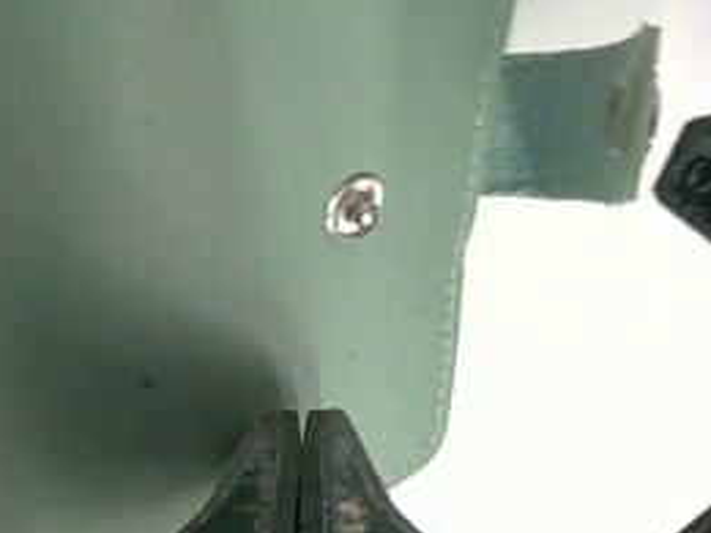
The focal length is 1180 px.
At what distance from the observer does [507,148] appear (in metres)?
0.151

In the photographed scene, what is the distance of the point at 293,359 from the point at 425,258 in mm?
22

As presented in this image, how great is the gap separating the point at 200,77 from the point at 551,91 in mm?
50

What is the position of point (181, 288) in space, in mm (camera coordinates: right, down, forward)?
(-19, 2, 125)

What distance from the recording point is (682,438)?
0.265 m

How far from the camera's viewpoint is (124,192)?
0.382 ft

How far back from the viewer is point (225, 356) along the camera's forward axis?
13.3 cm

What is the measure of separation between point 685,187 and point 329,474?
0.176 feet

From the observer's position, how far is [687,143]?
0.133m

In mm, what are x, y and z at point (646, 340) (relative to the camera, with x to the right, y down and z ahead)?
(58, 15, 238)

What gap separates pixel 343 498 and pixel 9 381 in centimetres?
3.8

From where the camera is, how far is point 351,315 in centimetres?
14.3

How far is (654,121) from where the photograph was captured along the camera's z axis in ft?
0.488

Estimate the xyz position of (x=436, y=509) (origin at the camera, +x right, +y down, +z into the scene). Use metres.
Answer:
(0.014, 0.043, 0.210)

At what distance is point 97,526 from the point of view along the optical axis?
0.434ft

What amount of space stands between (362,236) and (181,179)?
2.7 centimetres

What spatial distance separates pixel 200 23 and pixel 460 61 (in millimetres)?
37

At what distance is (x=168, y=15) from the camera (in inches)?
4.36
